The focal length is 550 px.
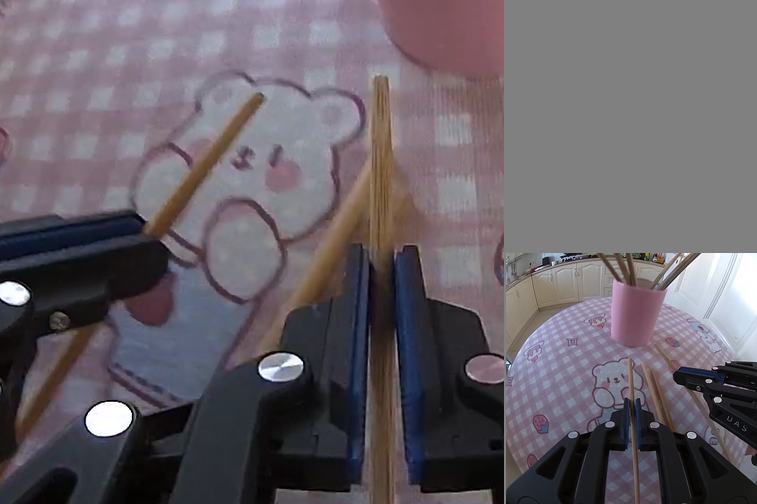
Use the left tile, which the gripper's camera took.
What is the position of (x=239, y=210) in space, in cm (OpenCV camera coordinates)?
(-0.4, -1.3, 18.5)

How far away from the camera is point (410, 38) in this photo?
0.584ft

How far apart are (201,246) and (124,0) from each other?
0.473 feet

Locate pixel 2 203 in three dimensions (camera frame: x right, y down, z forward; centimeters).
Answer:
(-10.8, -1.5, 22.0)

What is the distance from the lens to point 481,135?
167 mm

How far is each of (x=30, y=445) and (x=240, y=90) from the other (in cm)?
15.3

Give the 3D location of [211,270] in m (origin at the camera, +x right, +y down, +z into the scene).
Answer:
(-0.013, 0.006, 0.180)

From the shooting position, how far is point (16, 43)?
0.868 ft

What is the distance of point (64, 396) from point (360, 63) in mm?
160

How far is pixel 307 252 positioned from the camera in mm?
172

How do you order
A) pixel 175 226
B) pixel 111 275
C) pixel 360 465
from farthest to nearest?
pixel 175 226 > pixel 111 275 > pixel 360 465

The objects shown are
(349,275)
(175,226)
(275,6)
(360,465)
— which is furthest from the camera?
(275,6)

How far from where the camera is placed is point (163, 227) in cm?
18.9

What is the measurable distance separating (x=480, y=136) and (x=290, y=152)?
0.213 ft

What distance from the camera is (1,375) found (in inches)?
4.42

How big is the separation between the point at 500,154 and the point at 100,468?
14.9 cm

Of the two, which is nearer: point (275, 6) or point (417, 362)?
point (417, 362)

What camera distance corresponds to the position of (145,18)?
0.784 ft

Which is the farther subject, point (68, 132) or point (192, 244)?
point (68, 132)

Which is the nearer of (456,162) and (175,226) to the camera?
(456,162)

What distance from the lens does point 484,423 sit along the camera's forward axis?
75 mm

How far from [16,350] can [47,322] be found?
0.043 feet

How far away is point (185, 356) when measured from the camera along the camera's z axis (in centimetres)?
17.1
